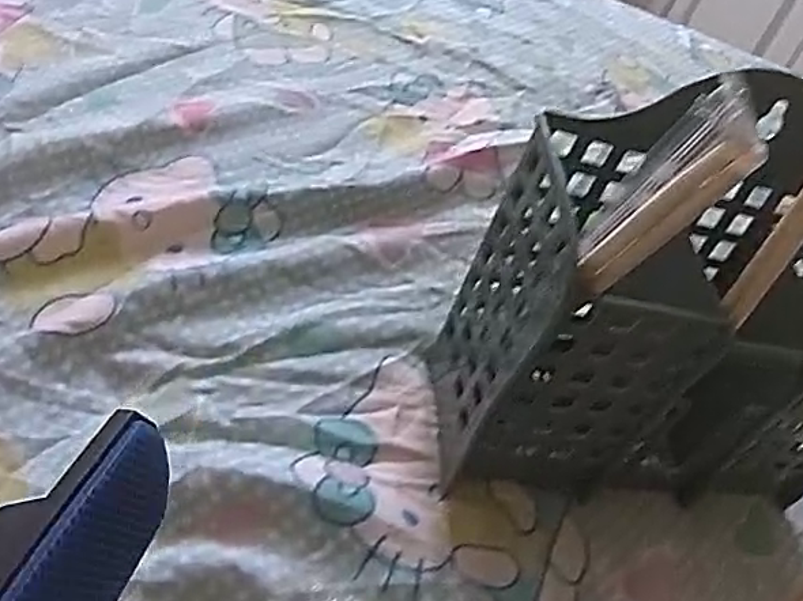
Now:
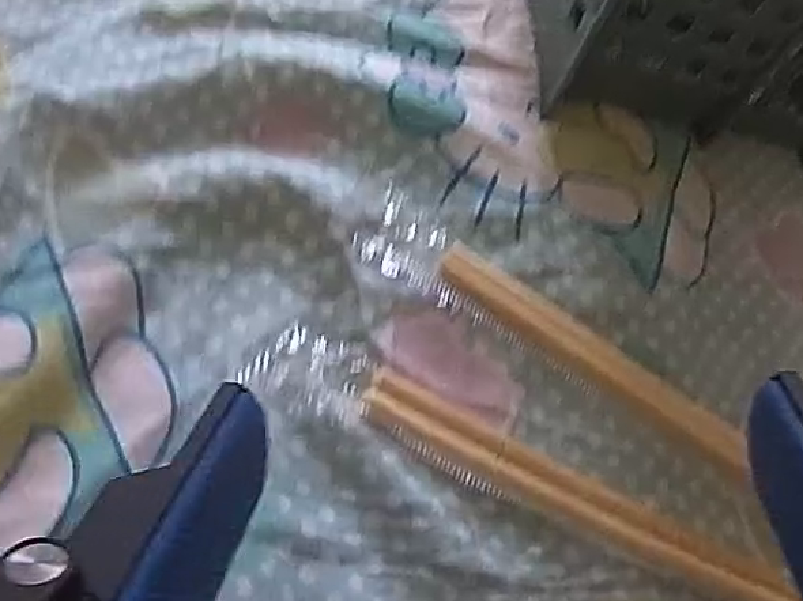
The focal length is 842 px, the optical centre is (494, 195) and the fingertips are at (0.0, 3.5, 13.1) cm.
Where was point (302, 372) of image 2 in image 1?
out of view
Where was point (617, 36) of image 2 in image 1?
[494, 436]
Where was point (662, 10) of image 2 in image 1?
[527, 417]
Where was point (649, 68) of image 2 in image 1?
[526, 454]
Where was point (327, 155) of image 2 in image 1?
[267, 543]
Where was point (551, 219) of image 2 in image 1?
[443, 584]
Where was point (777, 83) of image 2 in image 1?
[646, 447]
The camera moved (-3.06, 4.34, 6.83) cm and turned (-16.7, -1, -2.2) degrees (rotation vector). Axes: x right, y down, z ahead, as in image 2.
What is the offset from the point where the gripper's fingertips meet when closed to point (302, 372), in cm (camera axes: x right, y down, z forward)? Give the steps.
Match in image 1: out of view, so can't triangulate
Depth by eye ≈ 17.0 cm
Right of the camera ≈ -4.0 cm
Down from the camera ≈ 3.7 cm
Offset = (right, down, depth) − fingertips = (-4.0, 3.7, 17.0) − (0.0, 3.5, 13.1) = (-4.0, 0.2, 3.9) cm
Is that point where the fingertips would close? no
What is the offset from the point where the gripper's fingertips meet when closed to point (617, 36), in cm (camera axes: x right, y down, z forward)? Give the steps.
Match in image 1: (494, 436)
Lens distortion: too large to triangulate
Depth by eye ≈ 23.1 cm
Right of the camera = (x − centre x) × depth ÷ focal length = (617 − 494) × 23.1 ÷ 842 = 3.4 cm
Down from the camera = (y − centre y) × depth ÷ focal length = (36 − 195) × 23.1 ÷ 842 = -4.4 cm
Offset = (right, down, depth) − fingertips = (3.4, -4.4, 23.1) − (0.0, 3.5, 13.1) = (3.4, -7.9, 10.0) cm
Is that point where the fingertips would close? no
